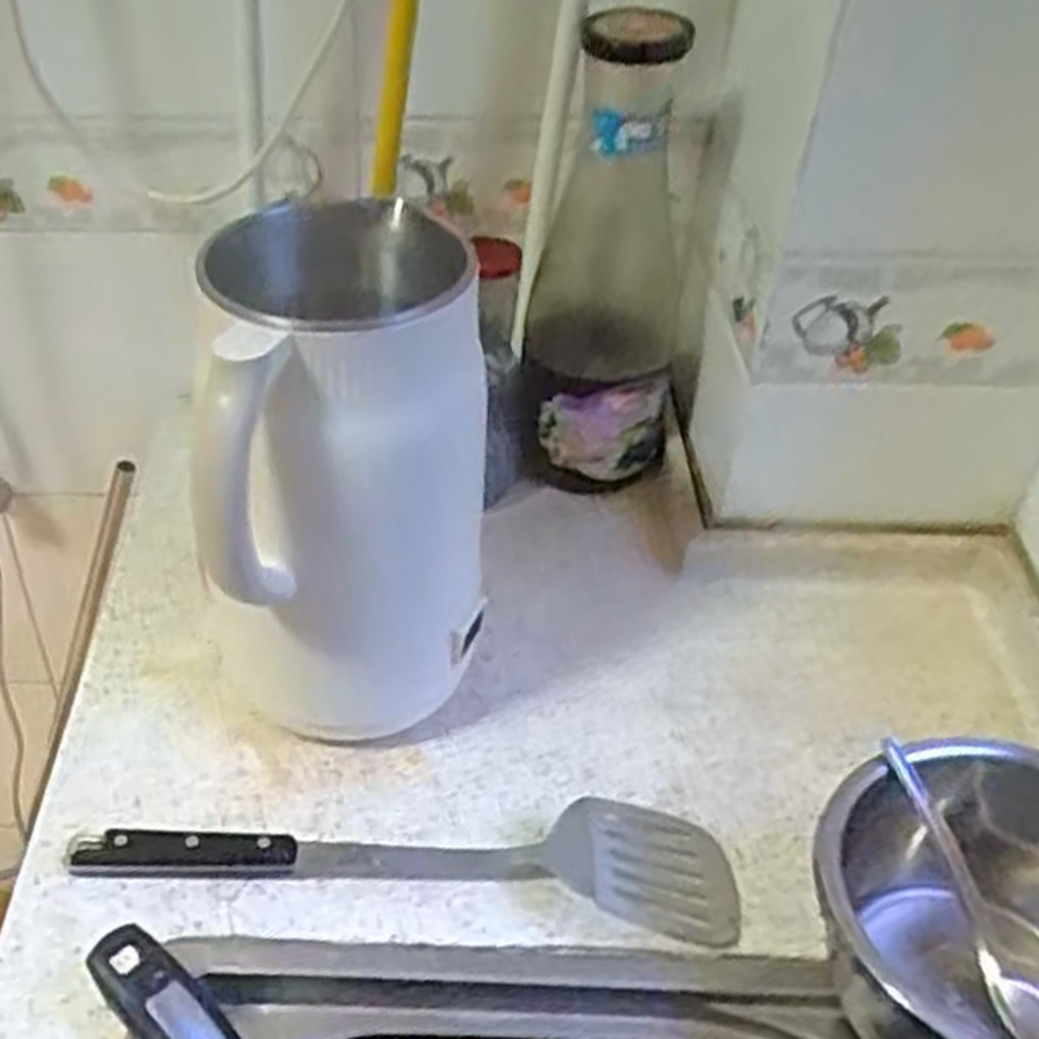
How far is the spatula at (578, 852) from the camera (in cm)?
61.9
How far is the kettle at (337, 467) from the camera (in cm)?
64.4
